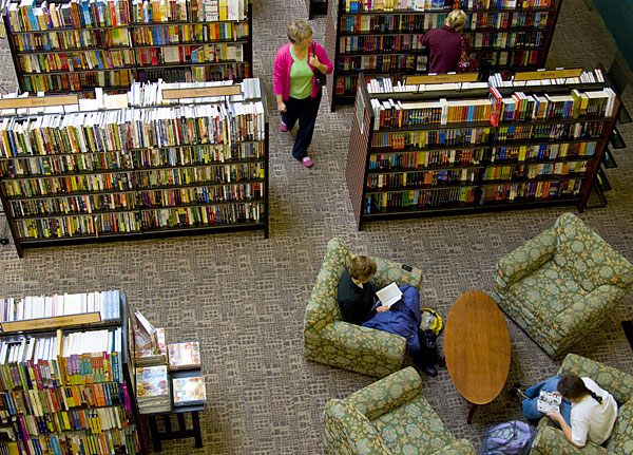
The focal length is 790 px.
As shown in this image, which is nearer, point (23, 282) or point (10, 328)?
point (10, 328)

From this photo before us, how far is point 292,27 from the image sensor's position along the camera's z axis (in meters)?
8.27

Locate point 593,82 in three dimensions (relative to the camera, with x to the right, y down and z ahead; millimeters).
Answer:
(2979, -1555, 8547)

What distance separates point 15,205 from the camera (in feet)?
26.9

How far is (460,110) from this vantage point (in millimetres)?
8227

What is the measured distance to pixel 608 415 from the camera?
6.54 m

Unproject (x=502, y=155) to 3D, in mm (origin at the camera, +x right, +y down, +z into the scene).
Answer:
(2049, -789, 8742)

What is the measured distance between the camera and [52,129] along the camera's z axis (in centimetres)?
759

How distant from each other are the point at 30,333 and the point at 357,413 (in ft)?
8.49

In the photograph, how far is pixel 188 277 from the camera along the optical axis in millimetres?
8383

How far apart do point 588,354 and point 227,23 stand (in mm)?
5466

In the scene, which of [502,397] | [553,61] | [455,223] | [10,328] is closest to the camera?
[10,328]

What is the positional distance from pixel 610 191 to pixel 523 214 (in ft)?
3.88

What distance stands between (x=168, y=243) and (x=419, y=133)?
2.96 m

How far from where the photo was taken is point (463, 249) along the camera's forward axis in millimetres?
8828

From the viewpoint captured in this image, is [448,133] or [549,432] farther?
[448,133]

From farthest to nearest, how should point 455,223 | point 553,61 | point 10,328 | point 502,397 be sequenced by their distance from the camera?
point 553,61 > point 455,223 > point 502,397 > point 10,328

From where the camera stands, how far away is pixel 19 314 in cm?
602

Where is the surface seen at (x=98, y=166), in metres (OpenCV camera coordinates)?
(-2.20, -0.62, 8.04)

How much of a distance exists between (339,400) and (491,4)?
18.8 feet

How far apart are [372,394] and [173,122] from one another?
324 centimetres

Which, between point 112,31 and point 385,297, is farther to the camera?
point 112,31

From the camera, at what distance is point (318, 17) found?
1147cm
